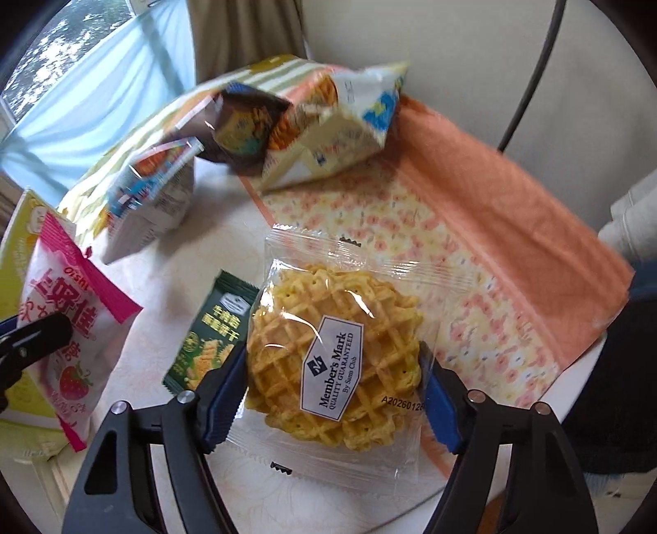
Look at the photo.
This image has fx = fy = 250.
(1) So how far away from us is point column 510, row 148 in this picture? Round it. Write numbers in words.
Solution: Forty-six centimetres.
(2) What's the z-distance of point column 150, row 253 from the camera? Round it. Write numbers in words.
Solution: Eighteen centimetres.
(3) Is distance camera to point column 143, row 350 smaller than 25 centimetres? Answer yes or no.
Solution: Yes.
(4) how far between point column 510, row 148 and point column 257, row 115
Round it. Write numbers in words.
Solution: Sixty-five centimetres.
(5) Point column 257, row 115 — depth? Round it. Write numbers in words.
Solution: Fourteen centimetres.
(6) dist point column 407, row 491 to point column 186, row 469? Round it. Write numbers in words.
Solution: Eleven centimetres.
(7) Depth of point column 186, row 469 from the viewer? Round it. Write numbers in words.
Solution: Four centimetres.
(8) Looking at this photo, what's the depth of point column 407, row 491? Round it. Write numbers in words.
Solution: Nine centimetres.
